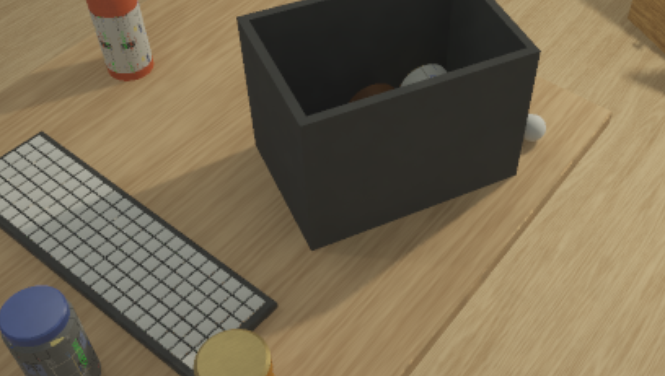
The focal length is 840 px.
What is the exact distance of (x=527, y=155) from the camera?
114.3 centimetres

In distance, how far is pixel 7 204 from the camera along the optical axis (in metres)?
1.10

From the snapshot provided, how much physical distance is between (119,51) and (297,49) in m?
0.30

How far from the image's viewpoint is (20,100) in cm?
124.3

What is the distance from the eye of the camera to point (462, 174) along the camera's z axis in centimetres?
106.6

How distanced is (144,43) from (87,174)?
22.7 cm

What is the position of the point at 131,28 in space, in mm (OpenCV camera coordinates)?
(-275, -222, 1201)

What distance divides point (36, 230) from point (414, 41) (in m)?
0.53

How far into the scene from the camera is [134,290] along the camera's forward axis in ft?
3.29

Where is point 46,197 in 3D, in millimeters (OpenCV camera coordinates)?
(-353, 12, 1100)

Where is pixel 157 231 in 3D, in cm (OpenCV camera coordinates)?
(-21.1, 5.4, 105.8)

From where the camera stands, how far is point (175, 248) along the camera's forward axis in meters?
1.04

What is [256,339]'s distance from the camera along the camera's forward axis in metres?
0.85

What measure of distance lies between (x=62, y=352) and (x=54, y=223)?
252 mm

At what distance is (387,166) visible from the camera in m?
0.99

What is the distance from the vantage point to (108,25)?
1.19 meters
